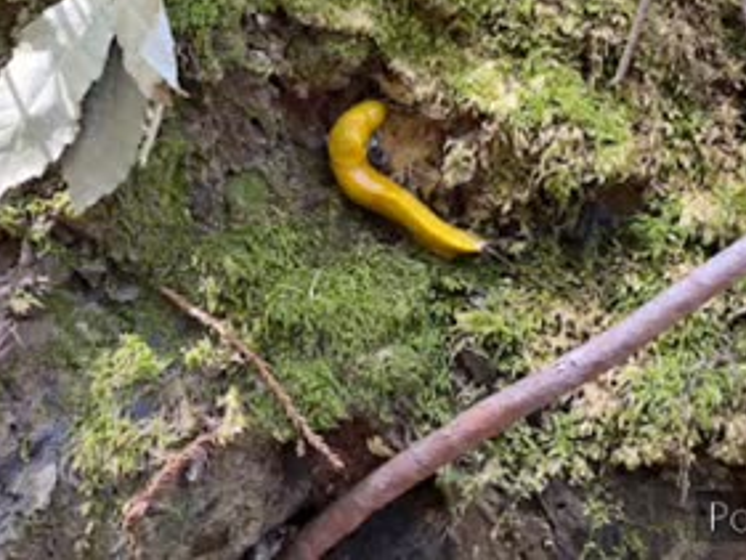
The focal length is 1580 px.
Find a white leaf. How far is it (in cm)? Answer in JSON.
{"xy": [43, 88], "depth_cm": 80.3}
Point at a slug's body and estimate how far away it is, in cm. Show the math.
Location: (386, 189)
Edge pixels: (335, 123), (455, 256)
Size in the image = sqrt((455 - 335)^2 + (256 - 123)^2) = 179 px
True size: about 10.2 cm
Distance = focal length * true size / size in the image = 1580 * 10.2 / 179 = 90.0 cm
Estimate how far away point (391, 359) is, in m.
0.87
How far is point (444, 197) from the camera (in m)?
0.92
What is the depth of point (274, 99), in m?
0.90
